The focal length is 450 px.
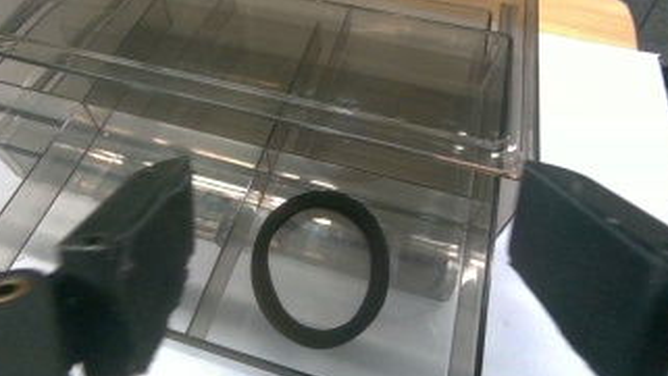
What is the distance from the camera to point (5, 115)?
0.604 feet

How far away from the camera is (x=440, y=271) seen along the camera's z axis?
195 millimetres

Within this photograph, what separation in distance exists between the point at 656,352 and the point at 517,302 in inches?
6.34

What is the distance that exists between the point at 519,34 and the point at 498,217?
76 mm

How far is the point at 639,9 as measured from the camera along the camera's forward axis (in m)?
1.439

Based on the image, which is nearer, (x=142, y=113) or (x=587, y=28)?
(x=142, y=113)

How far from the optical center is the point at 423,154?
5.30 inches

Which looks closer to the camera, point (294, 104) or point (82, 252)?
point (82, 252)

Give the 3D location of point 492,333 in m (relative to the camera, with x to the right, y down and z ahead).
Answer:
(0.072, 0.066, 0.214)

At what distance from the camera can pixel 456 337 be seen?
21.0 centimetres

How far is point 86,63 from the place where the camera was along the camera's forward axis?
5.77 inches

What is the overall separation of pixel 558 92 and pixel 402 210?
0.632ft

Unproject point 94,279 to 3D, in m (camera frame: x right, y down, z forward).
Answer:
(-0.033, 0.013, 0.061)

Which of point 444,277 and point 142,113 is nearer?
point 142,113

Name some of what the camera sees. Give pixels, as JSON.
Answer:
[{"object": "black ring", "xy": [319, 266]}, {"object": "box", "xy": [211, 71]}]

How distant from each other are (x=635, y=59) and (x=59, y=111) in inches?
13.76

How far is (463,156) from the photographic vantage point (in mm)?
134

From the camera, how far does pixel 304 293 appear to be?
0.711 ft
